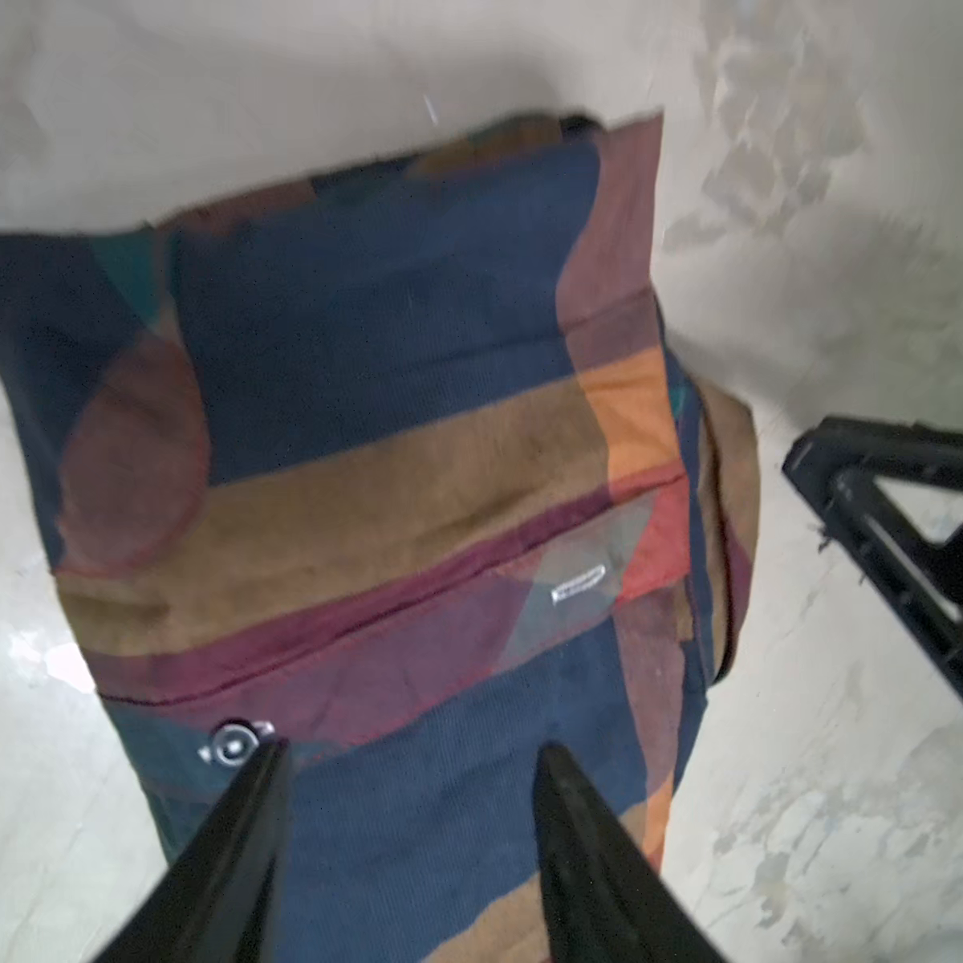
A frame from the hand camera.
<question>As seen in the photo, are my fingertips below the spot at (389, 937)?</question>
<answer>no</answer>
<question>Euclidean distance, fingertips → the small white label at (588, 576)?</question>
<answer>10.7 centimetres</answer>
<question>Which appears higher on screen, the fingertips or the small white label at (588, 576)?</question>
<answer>the small white label at (588, 576)</answer>
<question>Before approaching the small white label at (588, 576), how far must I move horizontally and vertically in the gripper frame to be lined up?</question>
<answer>right: 6.2 centimetres, down: 2.4 centimetres</answer>
